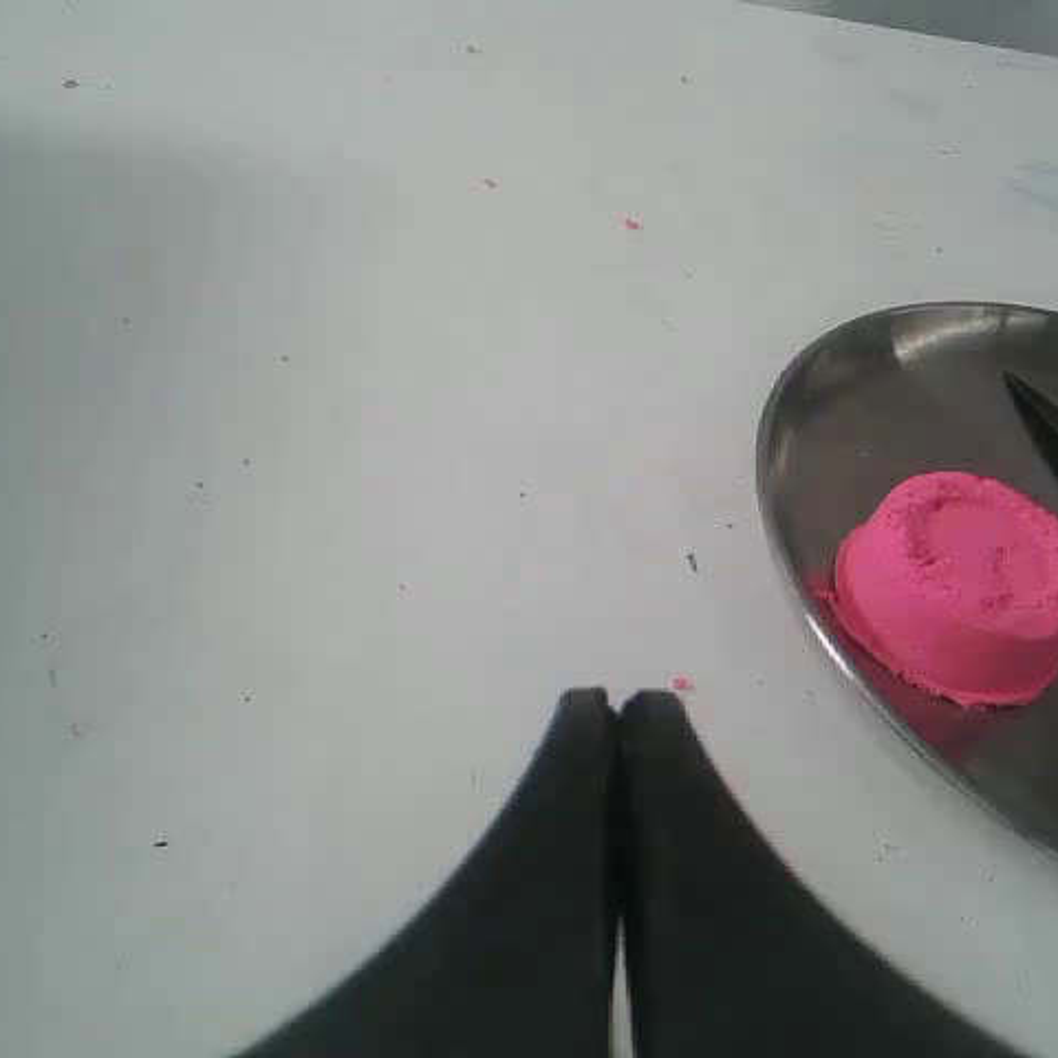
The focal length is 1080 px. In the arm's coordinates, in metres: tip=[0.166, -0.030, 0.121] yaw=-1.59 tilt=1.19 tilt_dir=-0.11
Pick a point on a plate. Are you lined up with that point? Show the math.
Plate: pixel (829, 411)
Going straight down, the gripper lands: below the image
Offset right in the image ≈ 0.108 m
Offset up in the image ≈ 0.238 m
Image right, in the arm's axes = (cos(yaw), sin(yaw)) = (cos(-1.59), sin(-1.59)) = (-0.019, -1.000)
Image up, in the arm's axes = (-sin(yaw), cos(yaw)) = (1.000, -0.019)
Move = offset right · image right + offset up · image up = 0.108 · (-0.019, -1.000) + 0.238 · (1.000, -0.019) = (0.236, -0.113) m
Goal = tip + move = (0.166, -0.030) + (0.236, -0.113) = (0.402, -0.143) m
Length of the move = √(0.236² + (-0.113)²) = 0.262 m
Lined up (within 0.02 m)? 0.262 ≥ 0.02, so no
